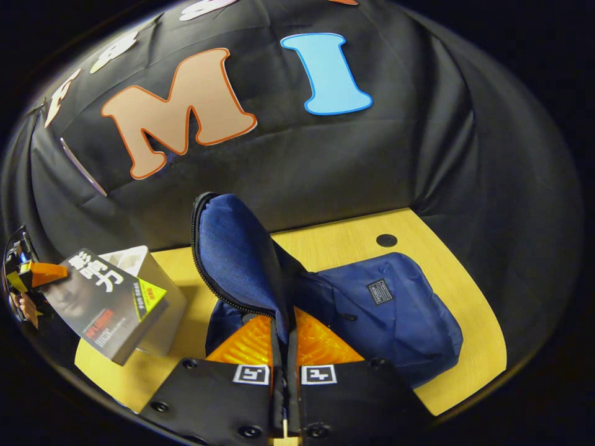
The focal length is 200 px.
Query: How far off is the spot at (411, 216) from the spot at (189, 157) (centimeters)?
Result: 60.9 centimeters
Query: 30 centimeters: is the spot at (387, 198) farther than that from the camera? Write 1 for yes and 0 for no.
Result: 1
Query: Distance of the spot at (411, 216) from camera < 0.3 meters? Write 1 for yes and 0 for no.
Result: 0
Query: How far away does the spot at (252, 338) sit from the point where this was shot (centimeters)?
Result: 9.1 centimeters
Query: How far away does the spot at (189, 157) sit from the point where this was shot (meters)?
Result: 0.380 meters
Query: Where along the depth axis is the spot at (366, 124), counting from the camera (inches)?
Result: 14.8 inches
